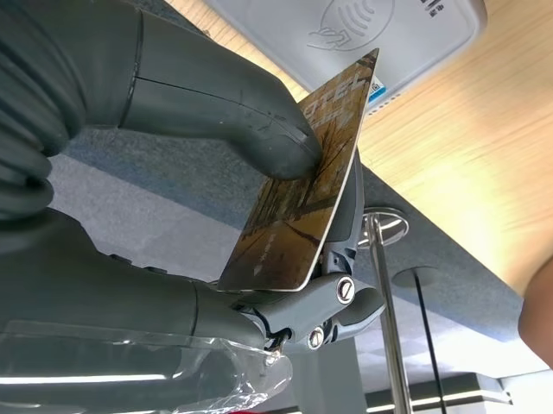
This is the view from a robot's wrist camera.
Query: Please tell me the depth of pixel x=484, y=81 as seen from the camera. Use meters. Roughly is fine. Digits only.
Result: 0.22
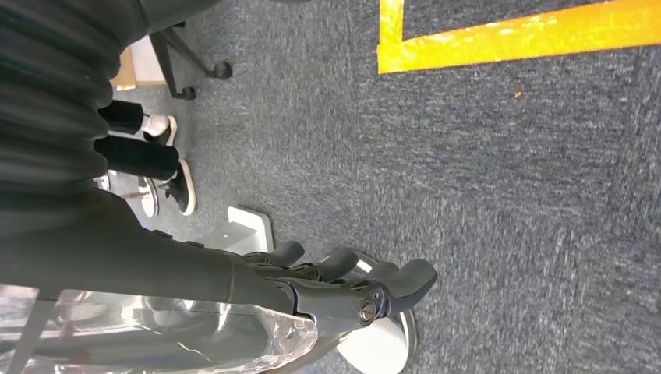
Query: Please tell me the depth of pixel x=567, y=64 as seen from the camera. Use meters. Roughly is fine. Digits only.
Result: 0.49
